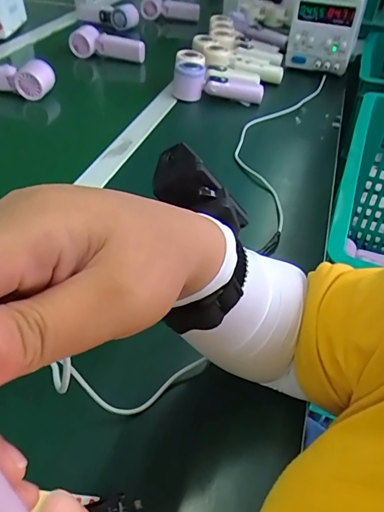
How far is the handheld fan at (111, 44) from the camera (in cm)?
96.0
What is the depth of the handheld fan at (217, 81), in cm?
80.1
